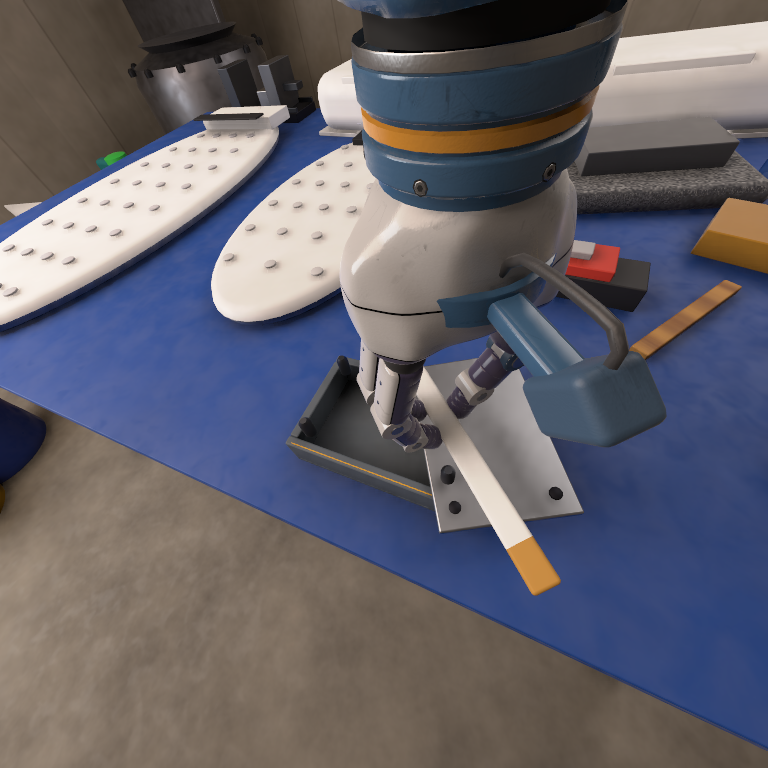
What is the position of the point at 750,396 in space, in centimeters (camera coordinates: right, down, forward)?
(37.5, 1.3, 32.4)

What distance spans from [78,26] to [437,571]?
3.41 metres

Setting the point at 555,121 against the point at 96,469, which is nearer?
the point at 555,121

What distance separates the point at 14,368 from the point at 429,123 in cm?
73.4

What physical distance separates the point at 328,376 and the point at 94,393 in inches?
14.04

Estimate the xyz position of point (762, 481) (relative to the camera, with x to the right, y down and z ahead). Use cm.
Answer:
(33.4, 8.6, 27.9)

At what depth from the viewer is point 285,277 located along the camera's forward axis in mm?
487

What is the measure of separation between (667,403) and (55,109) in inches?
127.32

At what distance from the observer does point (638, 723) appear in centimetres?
70.7

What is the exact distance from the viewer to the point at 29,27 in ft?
5.72

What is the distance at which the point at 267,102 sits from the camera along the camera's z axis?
1057mm

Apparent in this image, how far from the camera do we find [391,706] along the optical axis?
0.77m

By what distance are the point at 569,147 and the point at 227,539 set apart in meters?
1.26

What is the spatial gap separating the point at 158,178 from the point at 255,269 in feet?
1.90

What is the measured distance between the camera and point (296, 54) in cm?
242.6

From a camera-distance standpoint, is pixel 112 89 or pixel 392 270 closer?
pixel 392 270

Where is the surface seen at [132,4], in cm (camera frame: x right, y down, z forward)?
(-153.9, -232.3, 193.8)

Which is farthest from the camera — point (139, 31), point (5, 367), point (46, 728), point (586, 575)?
point (139, 31)

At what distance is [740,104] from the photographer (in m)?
0.58

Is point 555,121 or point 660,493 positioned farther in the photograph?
point 660,493

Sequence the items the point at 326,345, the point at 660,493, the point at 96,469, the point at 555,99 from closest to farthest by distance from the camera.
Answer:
the point at 555,99 < the point at 660,493 < the point at 326,345 < the point at 96,469

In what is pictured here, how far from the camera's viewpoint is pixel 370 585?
36.28 inches

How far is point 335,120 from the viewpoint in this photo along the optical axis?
0.89 m
